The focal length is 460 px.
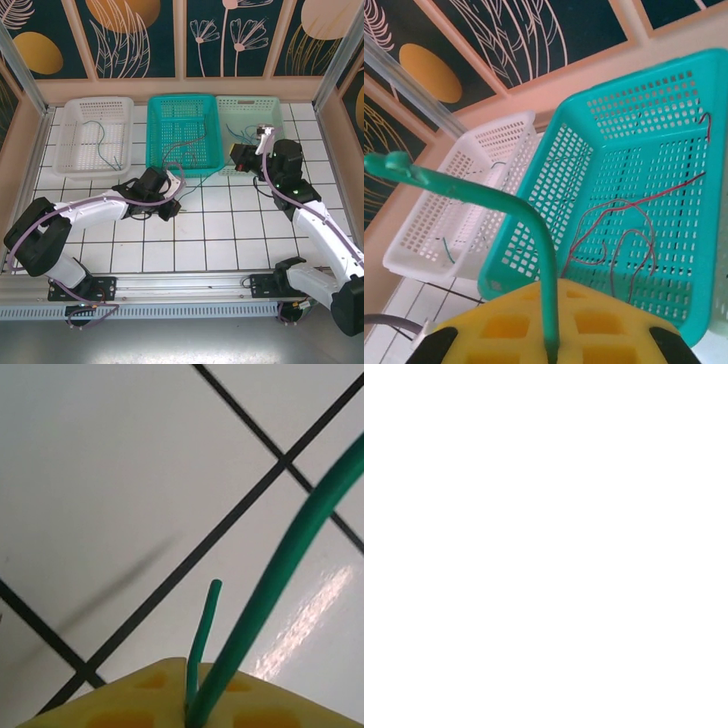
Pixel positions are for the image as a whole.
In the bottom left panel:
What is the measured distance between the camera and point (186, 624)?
0.499 ft

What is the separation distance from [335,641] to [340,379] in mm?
101

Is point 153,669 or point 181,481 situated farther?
point 181,481

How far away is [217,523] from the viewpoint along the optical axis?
0.158 m

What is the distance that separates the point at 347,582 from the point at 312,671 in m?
0.035

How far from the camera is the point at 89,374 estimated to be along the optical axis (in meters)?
0.149

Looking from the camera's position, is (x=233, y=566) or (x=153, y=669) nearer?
(x=153, y=669)

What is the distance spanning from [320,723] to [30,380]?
0.423ft

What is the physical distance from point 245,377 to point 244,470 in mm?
35

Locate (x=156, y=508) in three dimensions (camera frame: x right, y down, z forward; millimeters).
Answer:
(-9, -13, 152)

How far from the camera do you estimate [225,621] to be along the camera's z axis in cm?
15.5

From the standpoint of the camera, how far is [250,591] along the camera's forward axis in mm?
159

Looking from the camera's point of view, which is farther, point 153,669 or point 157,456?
point 157,456

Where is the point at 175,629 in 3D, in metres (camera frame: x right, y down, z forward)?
(-0.002, 0.027, 0.151)

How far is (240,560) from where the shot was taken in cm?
15.9

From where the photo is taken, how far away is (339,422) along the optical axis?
17.4 cm

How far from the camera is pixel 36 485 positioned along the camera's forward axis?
0.142m
